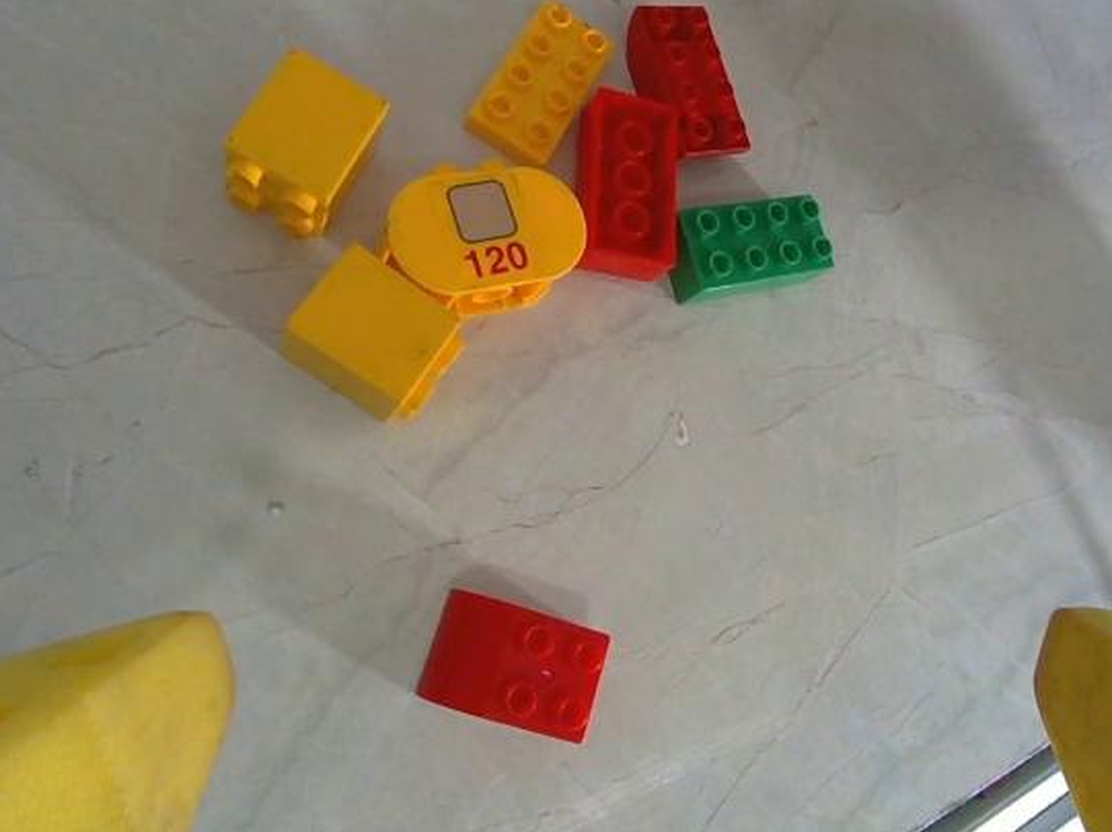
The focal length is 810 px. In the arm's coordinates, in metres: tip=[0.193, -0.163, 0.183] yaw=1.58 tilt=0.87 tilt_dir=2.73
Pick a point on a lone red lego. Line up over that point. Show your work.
Lone red lego: pixel (514, 664)
Where the gripper would land: (384, 633)
Offset right in the image: about 0.034 m
Offset up in the image: about -0.008 m
Image right, in the arm's axes = (cos(yaw), sin(yaw)) = (cos(1.58), sin(1.58)) = (-0.009, 1.000)
Image up, in the arm's axes = (-sin(yaw), cos(yaw)) = (-1.000, -0.009)
Move = offset right * image right + offset up * image up = 0.034 * (-0.009, 1.000) + (-0.008) * (-1.000, -0.009) = (0.008, 0.034) m
Target = tip + move = (0.193, -0.163) + (0.008, 0.034) = (0.201, -0.129) m
Distance to move = sqrt(0.008^2 + 0.034^2) = 0.035 m
Lined up already (within 0.02 m)? 0.035 >= 0.02, so no
